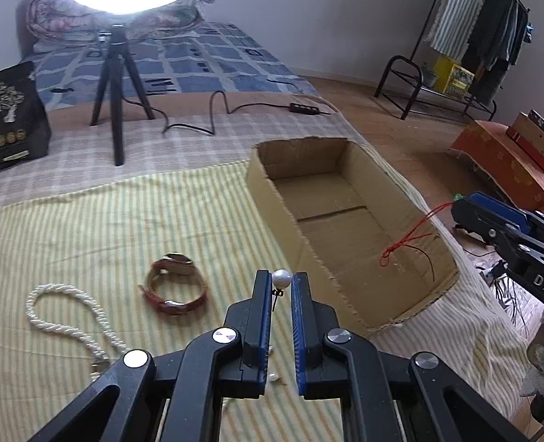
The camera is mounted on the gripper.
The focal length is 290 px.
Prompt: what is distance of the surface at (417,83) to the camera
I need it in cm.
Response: 150.3 cm from the camera.

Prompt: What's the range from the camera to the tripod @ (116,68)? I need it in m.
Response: Around 0.314 m.

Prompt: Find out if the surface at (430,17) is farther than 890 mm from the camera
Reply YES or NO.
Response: YES

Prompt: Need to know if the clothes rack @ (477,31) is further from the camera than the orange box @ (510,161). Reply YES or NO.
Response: YES

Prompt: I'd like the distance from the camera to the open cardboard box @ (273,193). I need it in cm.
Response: I'd estimate 29.5 cm.

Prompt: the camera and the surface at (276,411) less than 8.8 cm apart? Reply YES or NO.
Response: NO

